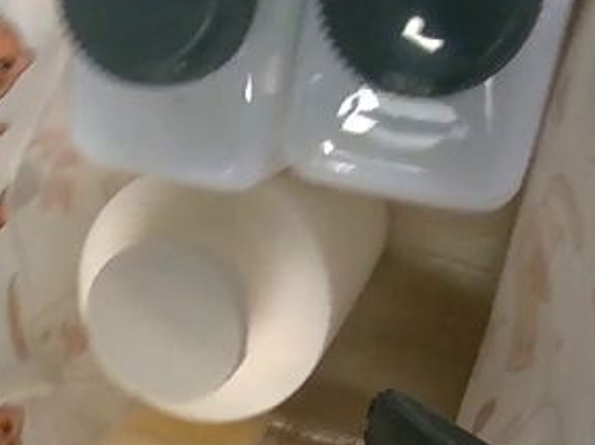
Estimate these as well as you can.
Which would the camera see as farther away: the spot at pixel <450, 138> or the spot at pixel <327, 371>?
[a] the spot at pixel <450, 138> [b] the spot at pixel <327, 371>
b
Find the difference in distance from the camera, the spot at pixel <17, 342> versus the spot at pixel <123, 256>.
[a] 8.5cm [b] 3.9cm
b
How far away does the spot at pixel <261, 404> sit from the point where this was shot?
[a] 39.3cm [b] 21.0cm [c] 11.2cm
b
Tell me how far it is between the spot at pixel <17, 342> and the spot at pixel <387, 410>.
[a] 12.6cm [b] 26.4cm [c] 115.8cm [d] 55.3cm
a
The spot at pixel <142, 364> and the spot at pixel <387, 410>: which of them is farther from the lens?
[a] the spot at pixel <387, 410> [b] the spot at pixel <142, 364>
b
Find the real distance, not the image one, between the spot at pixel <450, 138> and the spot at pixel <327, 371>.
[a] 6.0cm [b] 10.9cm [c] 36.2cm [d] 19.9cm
d
